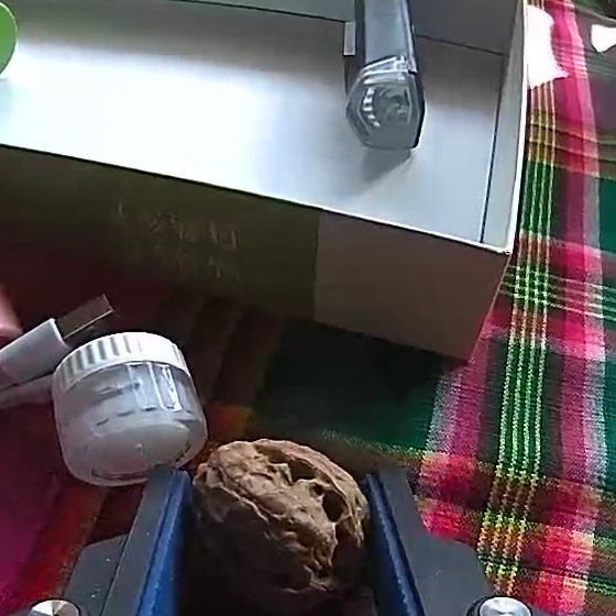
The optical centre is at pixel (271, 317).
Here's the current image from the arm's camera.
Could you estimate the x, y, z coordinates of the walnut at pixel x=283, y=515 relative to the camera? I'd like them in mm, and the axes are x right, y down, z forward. [2, 30, 101]
